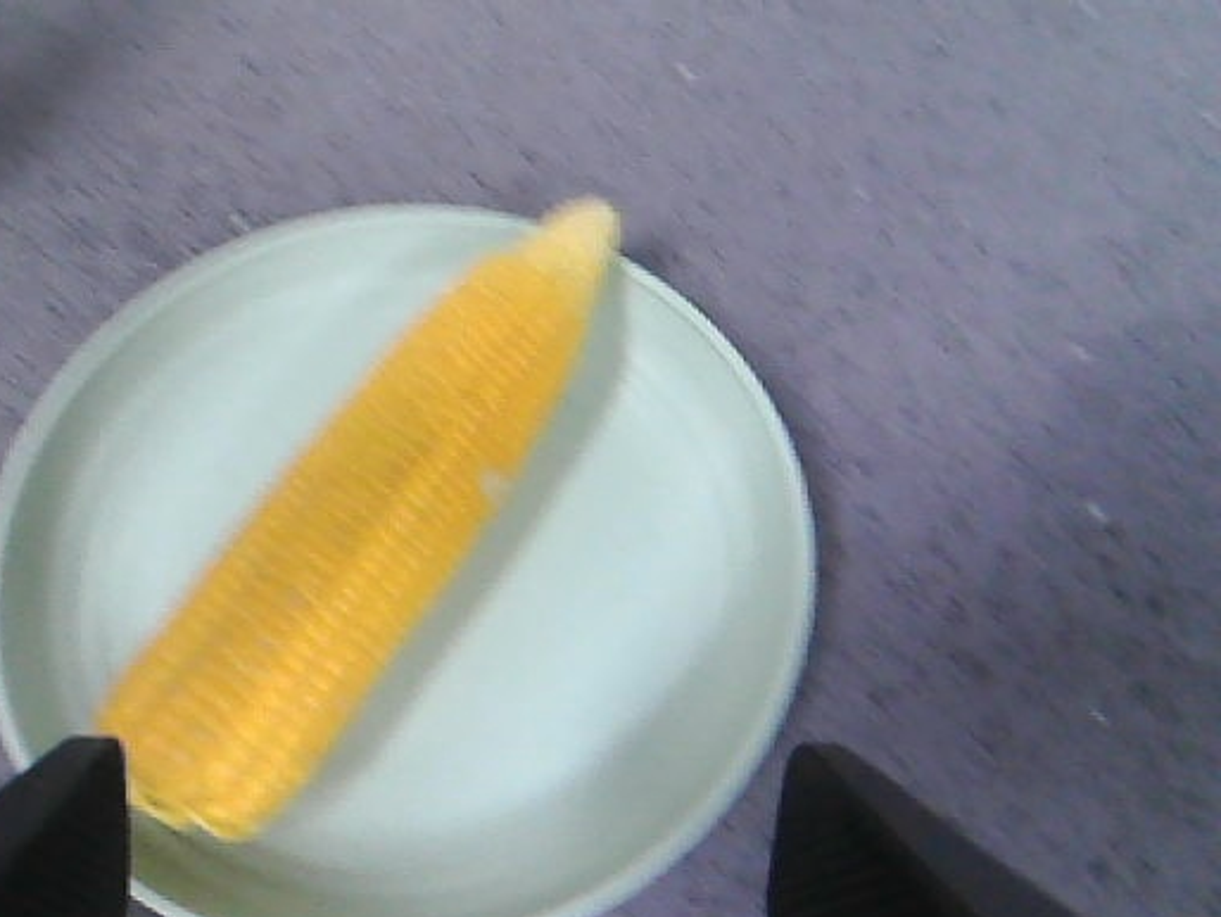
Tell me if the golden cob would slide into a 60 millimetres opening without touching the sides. Yes.
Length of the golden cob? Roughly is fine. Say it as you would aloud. One hundred seventy-nine millimetres.
